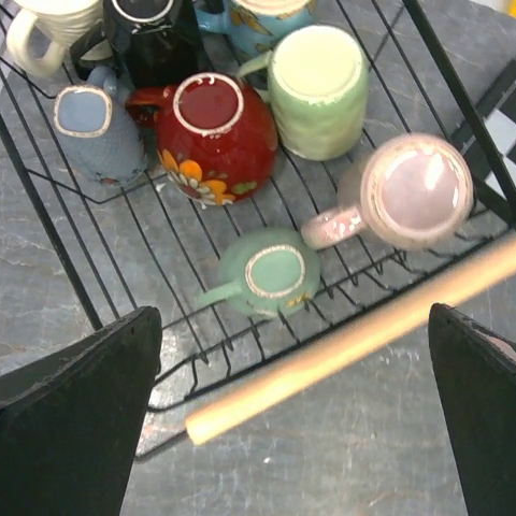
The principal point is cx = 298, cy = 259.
In m, what are the coordinates of the pearly pink mug in a camera-aligned frame (x right, y up, z forward) whose origin is the gripper's fingertip point?
[0.079, 0.066, 0.183]

